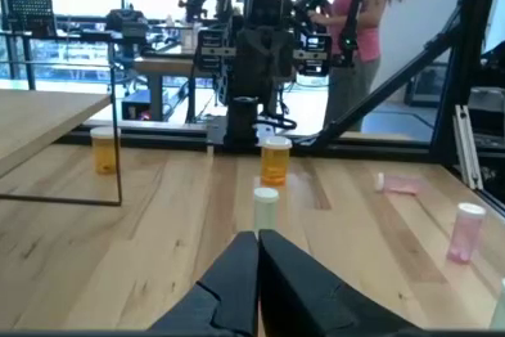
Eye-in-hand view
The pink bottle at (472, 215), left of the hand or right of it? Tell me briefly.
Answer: Right!
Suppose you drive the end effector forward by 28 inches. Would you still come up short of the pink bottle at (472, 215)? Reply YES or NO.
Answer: NO
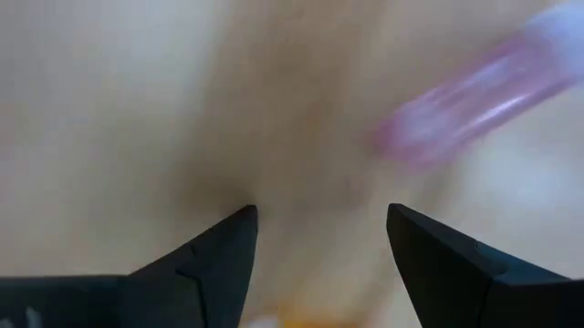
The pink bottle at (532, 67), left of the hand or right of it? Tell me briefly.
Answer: Right!
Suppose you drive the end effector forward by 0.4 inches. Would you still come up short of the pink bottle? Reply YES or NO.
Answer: YES
